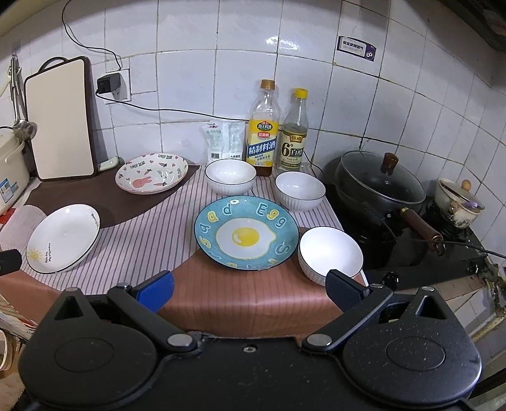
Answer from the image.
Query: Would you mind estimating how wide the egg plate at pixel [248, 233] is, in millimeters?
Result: About 197 millimeters, judging by the image.
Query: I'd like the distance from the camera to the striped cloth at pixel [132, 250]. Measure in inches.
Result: Estimated at 16.1 inches.
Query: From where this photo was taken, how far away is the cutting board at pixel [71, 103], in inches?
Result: The depth is 17.8 inches.
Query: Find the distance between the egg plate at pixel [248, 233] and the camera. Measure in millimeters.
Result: 465 millimeters.
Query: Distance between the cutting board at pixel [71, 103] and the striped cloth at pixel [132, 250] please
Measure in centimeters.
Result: About 46.6 centimeters apart.
